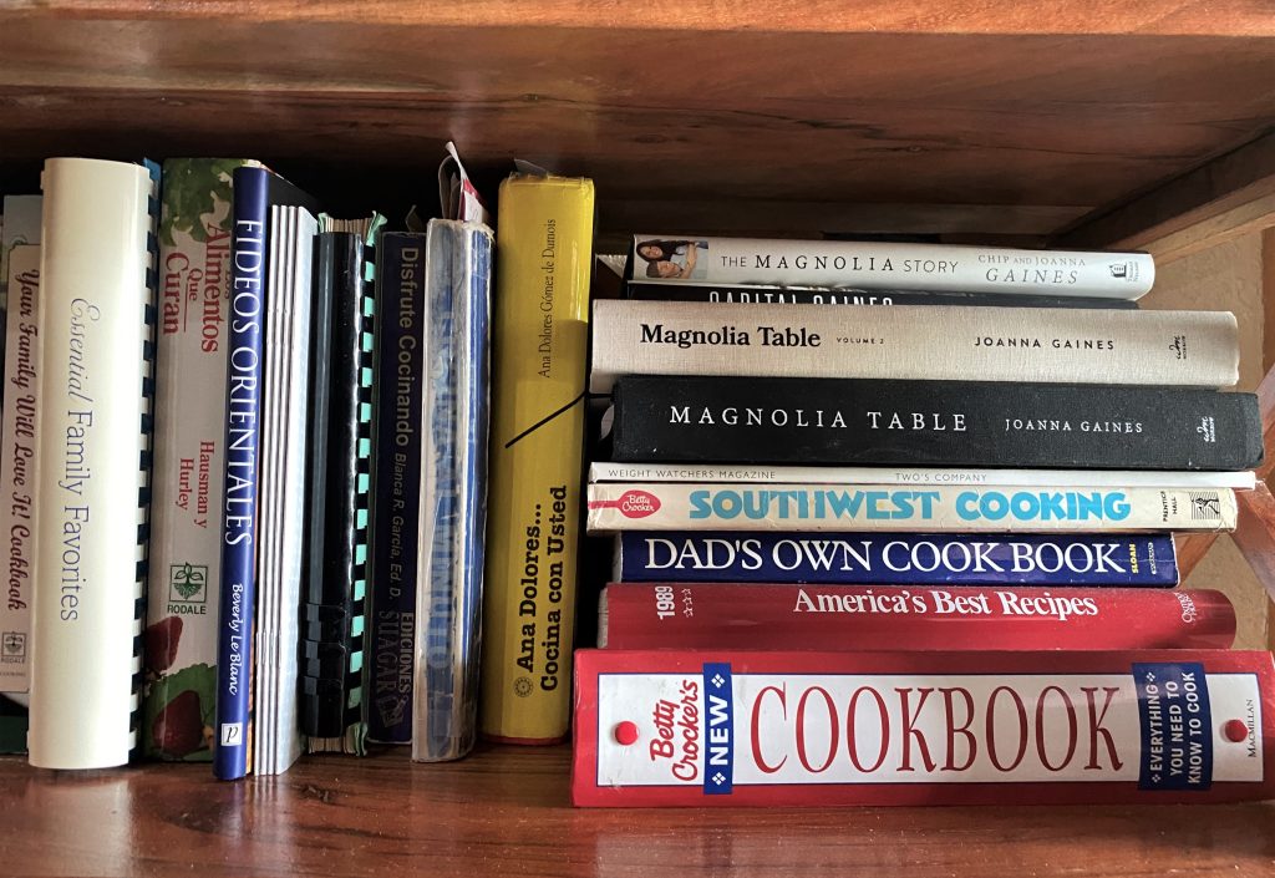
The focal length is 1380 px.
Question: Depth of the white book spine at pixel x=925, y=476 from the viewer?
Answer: approximately 543 mm

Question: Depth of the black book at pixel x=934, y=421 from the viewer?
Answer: approximately 540 mm

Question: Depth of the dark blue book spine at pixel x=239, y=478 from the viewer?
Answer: approximately 518 mm

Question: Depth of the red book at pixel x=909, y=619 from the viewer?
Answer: approximately 538 mm

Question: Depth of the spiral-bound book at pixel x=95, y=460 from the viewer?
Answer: approximately 514 mm

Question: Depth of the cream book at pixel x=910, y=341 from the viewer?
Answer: approximately 548 mm

